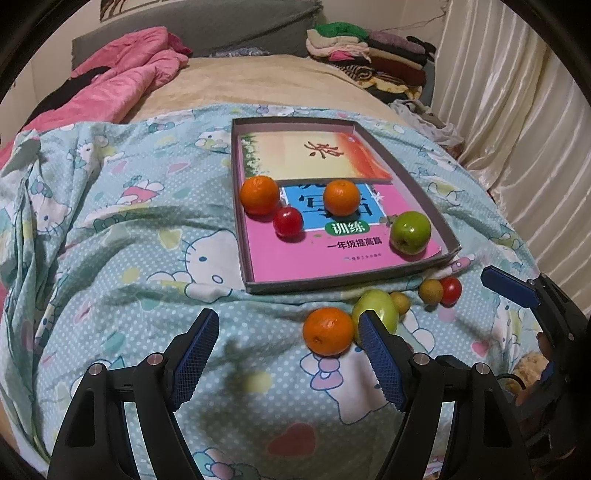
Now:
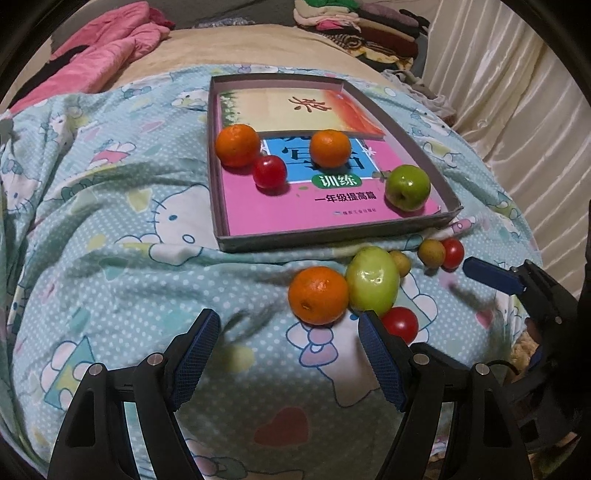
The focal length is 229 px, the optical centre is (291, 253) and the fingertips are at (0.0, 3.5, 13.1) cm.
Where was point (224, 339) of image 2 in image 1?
[246, 363]
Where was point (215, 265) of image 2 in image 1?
[242, 301]
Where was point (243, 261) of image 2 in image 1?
[265, 301]
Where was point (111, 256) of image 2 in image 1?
[148, 290]
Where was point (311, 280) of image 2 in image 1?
[322, 319]
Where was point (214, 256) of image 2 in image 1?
[241, 296]
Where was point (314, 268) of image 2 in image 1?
[325, 309]
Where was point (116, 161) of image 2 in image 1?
[146, 199]
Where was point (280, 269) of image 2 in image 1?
[296, 309]
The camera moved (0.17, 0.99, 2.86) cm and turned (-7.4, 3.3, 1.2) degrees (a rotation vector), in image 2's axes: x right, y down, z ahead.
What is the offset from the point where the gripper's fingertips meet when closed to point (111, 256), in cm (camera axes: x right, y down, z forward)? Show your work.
In image 1: (148, 290)
Lens distortion: too large to triangulate
Depth by eye: about 12.0 cm
Right of the camera: about -12.2 cm
Down from the camera: about 0.2 cm
Offset = (right, down, depth) - fingertips = (-12.2, 0.2, 12.0) - (0.0, 3.5, 13.1) = (-12.2, -3.3, -1.1) cm
Between the fingers? no
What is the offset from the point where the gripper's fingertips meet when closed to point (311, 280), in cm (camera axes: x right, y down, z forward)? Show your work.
In image 1: (322, 319)
Lens distortion: small
Without the rotation = (322, 319) rotated by (7.4, -3.3, -1.2) degrees = (309, 287)
Disparity in y = 287 - 280 = 7 px, too small to triangulate
Depth by eye: about 13.4 cm
Right of the camera = (x - centre x) * depth / focal length = (311 - 291) * 13.4 / 229 = 1.2 cm
Down from the camera = (y - centre y) * depth / focal length = (280 - 253) * 13.4 / 229 = 1.6 cm
Offset = (right, down, depth) - fingertips = (1.2, 1.6, 13.4) - (0.0, 3.5, 13.1) = (1.2, -1.9, 0.3) cm
Between the fingers? maybe
